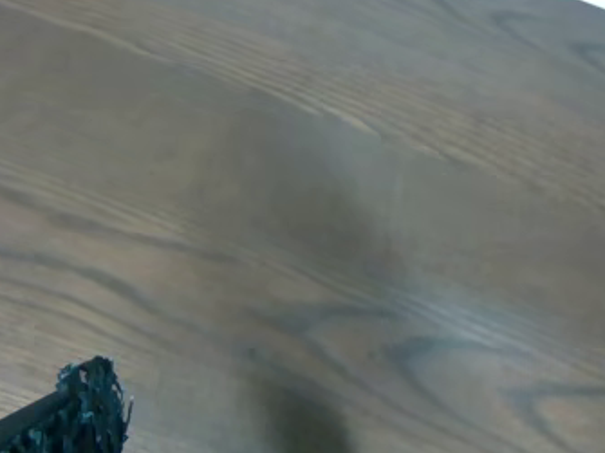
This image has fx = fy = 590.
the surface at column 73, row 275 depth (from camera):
49 centimeters
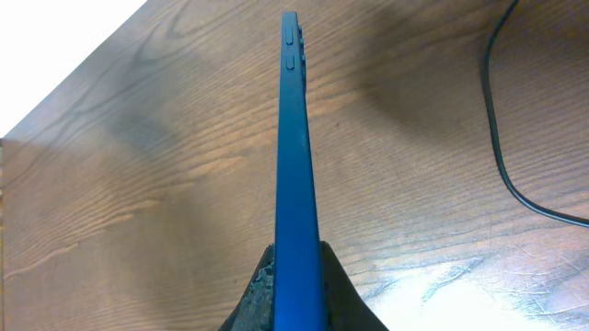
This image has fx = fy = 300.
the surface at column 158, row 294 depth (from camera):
42 centimeters
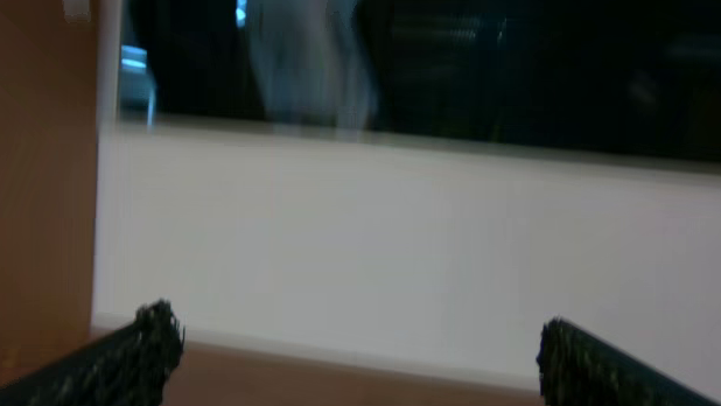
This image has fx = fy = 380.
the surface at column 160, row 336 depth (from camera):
9 centimeters
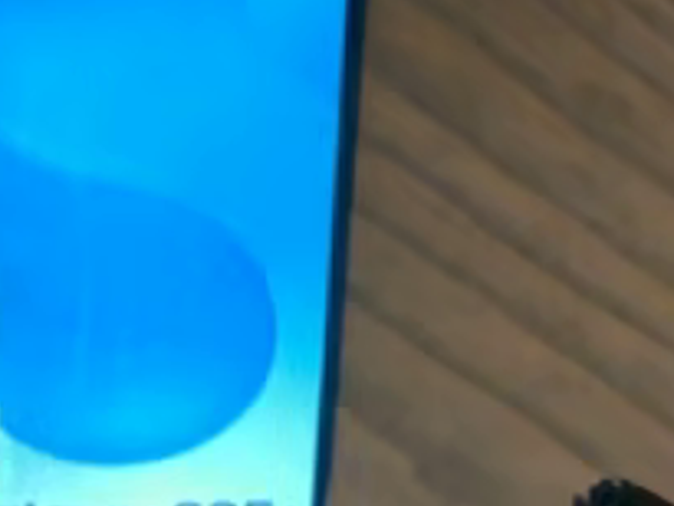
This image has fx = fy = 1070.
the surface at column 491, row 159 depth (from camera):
19 centimeters
